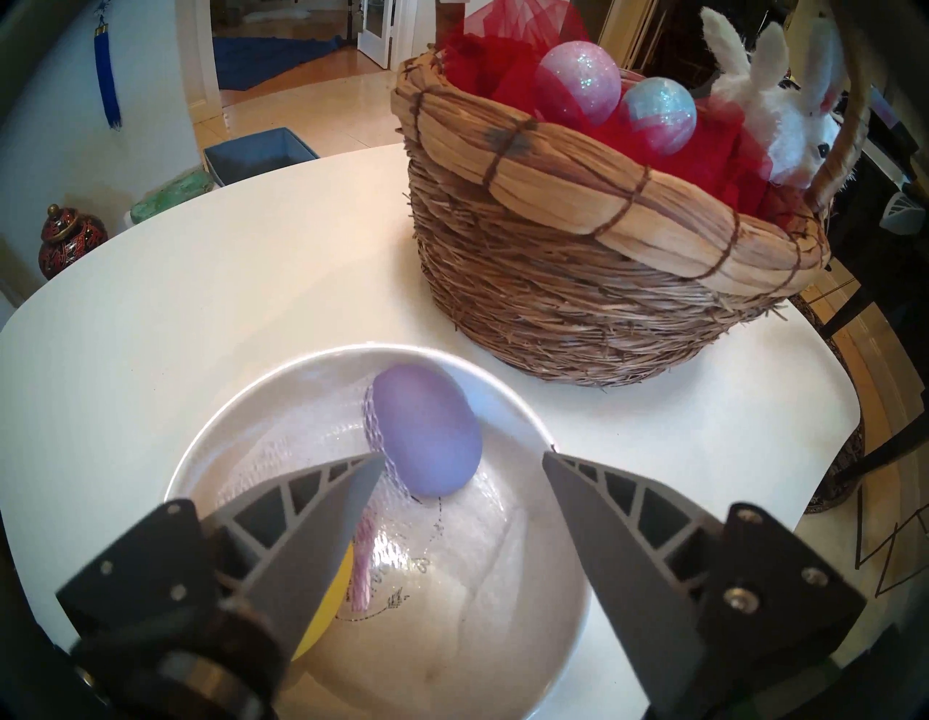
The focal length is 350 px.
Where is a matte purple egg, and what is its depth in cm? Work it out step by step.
Pixel: (427, 423)
Edges: (394, 366), (458, 489)
Span in the image = √((458 − 394)² + (489 − 366)²) = 139 px
True span ≈ 5.1 cm
Distance = focal length × true span / span in the image = 350 × 5.1 / 139 = 12.8 cm
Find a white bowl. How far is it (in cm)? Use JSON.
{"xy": [469, 631], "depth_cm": 12.1}
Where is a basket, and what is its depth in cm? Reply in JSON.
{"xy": [582, 263], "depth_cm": 12.7}
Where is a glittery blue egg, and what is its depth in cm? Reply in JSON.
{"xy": [659, 111], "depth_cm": 14.6}
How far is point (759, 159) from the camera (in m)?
0.158
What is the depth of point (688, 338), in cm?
15.6
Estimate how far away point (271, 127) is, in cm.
185.9
